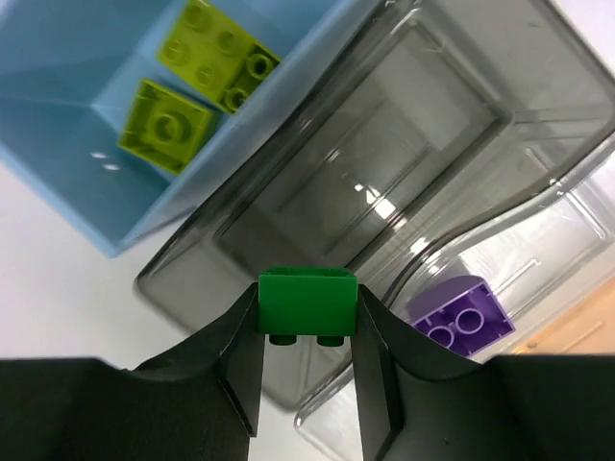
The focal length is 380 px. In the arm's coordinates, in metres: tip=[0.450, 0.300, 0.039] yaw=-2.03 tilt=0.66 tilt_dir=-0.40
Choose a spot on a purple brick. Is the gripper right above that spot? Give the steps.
Purple brick: at (460, 311)
Where the gripper would land: (307, 289)
Gap right in the picture ≈ 0.071 m
Gap up in the picture ≈ -0.021 m
Picture right, in the arm's axes = (cos(yaw), sin(yaw)) = (cos(-2.03), sin(-2.03)) = (-0.443, -0.896)
Picture up, in the arm's axes = (-sin(yaw), cos(yaw)) = (0.896, -0.443)
Move = gap right · picture right + gap up · picture up = 0.071 · (-0.443, -0.896) + (-0.021) · (0.896, -0.443) = (-0.050, -0.054) m
Goal = tip + move = (0.450, 0.300) + (-0.050, -0.054) = (0.400, 0.246) m
Distance to move = √((-0.050)² + (-0.054)²) = 0.074 m
Lined up (within 0.02 m)? 0.074 ≥ 0.02, so no
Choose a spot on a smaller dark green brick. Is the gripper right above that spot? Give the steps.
Smaller dark green brick: at (307, 303)
Where the gripper would land: (307, 289)
Gap right in the picture ≈ 0.002 m
Gap up in the picture ≈ 0.005 m (measured in the arm's xy plane; from this camera angle, the point appears below the landing spot)
Picture right, in the arm's axes = (cos(yaw), sin(yaw)) = (cos(-2.03), sin(-2.03)) = (-0.443, -0.896)
Picture up, in the arm's axes = (-sin(yaw), cos(yaw)) = (0.896, -0.443)
Move = gap right · picture right + gap up · picture up = 0.002 · (-0.443, -0.896) + 0.005 · (0.896, -0.443) = (0.004, -0.004) m
Goal = tip + move = (0.450, 0.300) + (0.004, -0.004) = (0.454, 0.296) m
Distance to move = √(0.004² + (-0.004)²) = 0.006 m
Lined up (within 0.02 m)? 0.006 < 0.02, so yes
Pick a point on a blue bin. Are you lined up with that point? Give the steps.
Blue bin: at (58, 107)
Where the gripper would land: (307, 289)
Gap right in the picture ≈ -0.108 m
Gap up in the picture ≈ 0.074 m
Picture right, in the arm's axes = (cos(yaw), sin(yaw)) = (cos(-2.03), sin(-2.03)) = (-0.443, -0.896)
Picture up, in the arm's axes = (-sin(yaw), cos(yaw)) = (0.896, -0.443)
Move = gap right · picture right + gap up · picture up = -0.108 · (-0.443, -0.896) + 0.074 · (0.896, -0.443) = (0.114, 0.064) m
Goal = tip + move = (0.450, 0.300) + (0.114, 0.064) = (0.564, 0.364) m
Distance to move = √(0.114² + 0.064²) = 0.131 m
Lined up (within 0.02 m)? 0.131 ≥ 0.02, so no
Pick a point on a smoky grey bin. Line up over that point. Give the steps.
Smoky grey bin: at (365, 183)
Where the gripper would land: (307, 289)
Gap right in the picture ≈ 0.026 m
Gap up in the picture ≈ 0.038 m
Picture right, in the arm's axes = (cos(yaw), sin(yaw)) = (cos(-2.03), sin(-2.03)) = (-0.443, -0.896)
Picture up, in the arm's axes = (-sin(yaw), cos(yaw)) = (0.896, -0.443)
Move = gap right · picture right + gap up · picture up = 0.026 · (-0.443, -0.896) + 0.038 · (0.896, -0.443) = (0.023, -0.040) m
Goal = tip + move = (0.450, 0.300) + (0.023, -0.040) = (0.473, 0.260) m
Distance to move = √(0.023² + (-0.040)²) = 0.046 m
Lined up to begin with (within 0.02 m)? 0.046 ≥ 0.02, so no
